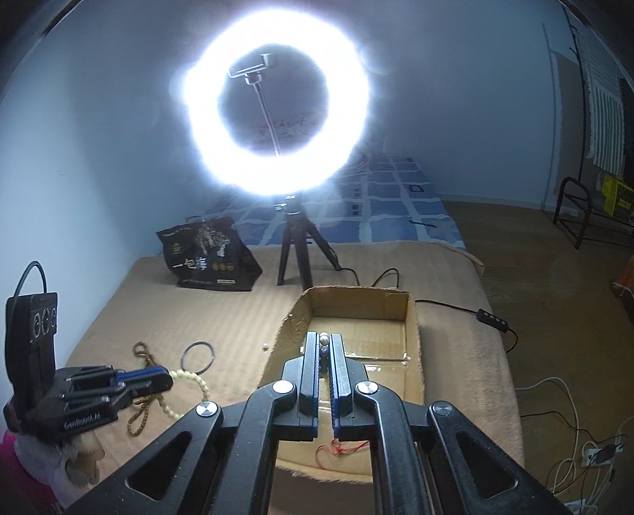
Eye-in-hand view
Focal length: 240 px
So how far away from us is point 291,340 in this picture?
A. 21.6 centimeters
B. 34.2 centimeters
B
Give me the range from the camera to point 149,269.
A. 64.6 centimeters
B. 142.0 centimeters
A
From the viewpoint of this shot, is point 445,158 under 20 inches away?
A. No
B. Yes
A
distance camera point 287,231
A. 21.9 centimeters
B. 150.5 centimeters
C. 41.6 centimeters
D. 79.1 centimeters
C
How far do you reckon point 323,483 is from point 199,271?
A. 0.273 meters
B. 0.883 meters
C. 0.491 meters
C
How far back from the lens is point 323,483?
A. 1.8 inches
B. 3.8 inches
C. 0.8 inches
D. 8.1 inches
D
